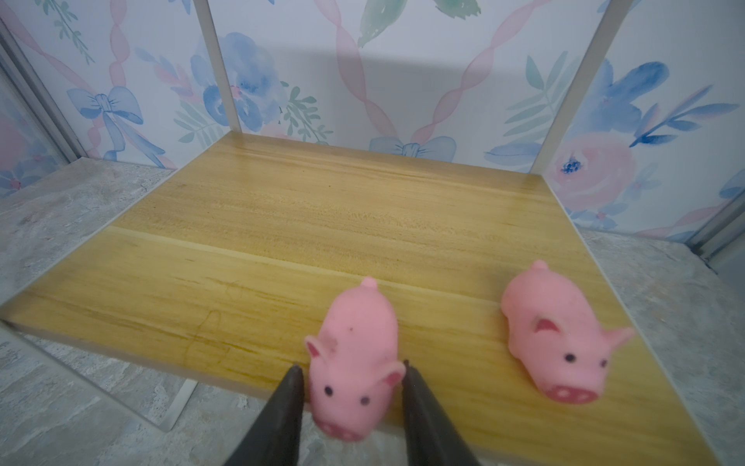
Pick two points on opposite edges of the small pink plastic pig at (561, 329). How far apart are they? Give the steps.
True size: about 3.6 cm
Edges: (529, 373), (585, 299)
Size in the image = sqrt((585 - 529)^2 + (373 - 299)^2) = 93 px
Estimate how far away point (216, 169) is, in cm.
20.9
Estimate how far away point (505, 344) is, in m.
0.12
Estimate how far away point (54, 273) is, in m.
0.13
